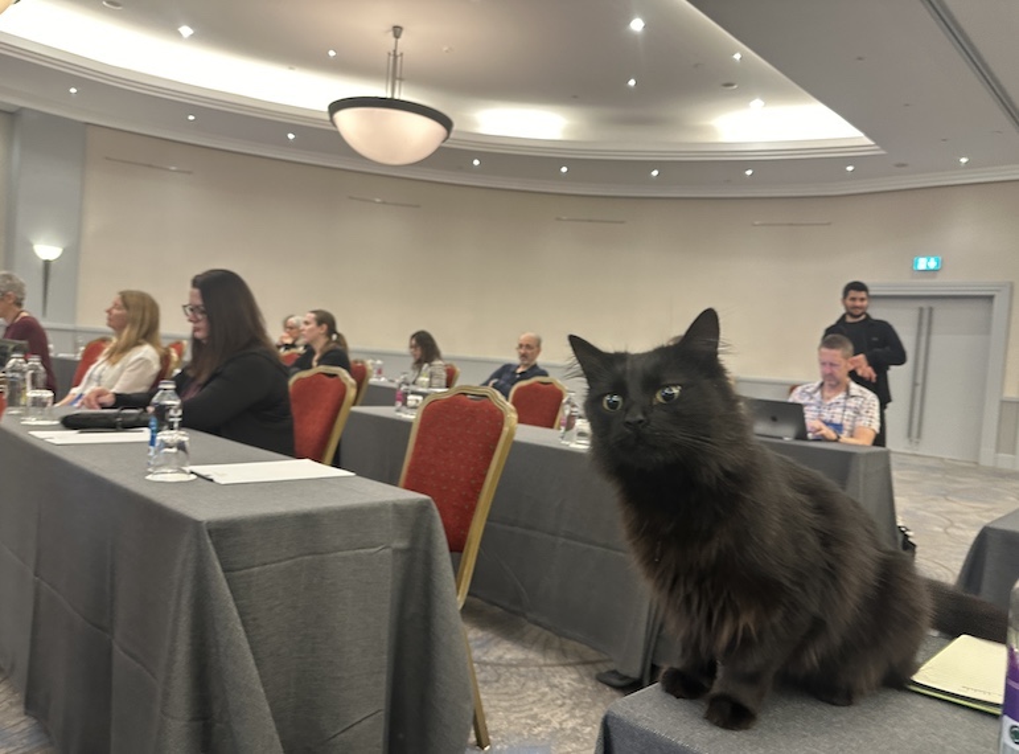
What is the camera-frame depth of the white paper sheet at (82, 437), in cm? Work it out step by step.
Opposite edges: (29, 434), (147, 433)
True span across the line of sight ≈ 32.8 cm
Span in pixels = √((147 − 29)² + (434 − 433)²) = 118 px
Focal length ≈ 760 px
Distance = focal length × true span / span in pixels = 760 × 32.8 / 118 = 211.3 cm
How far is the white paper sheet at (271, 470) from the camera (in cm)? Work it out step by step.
Opposite edges: (189, 467), (354, 475)
True span across the line of sight ≈ 37.1 cm
Span in pixels = √((354 − 189)² + (475 − 467)²) = 165 px
Distance = focal length × true span / span in pixels = 760 × 37.1 / 165 = 170.9 cm
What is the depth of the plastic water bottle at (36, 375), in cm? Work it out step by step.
Opposite edges: (35, 355), (36, 390)
True span across the line of sight ≈ 12.9 cm
Span in pixels = √((36 − 35)² + (390 − 355)²) = 35 px
Distance = focal length × true span / span in pixels = 760 × 12.9 / 35 = 280.1 cm
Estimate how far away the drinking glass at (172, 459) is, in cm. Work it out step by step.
Opposite edges: (169, 429), (169, 482)
True span across the line of sight ≈ 11.1 cm
Span in pixels = 482 − 429 = 53 px
Distance = focal length × true span / span in pixels = 760 × 11.1 / 53 = 159.2 cm
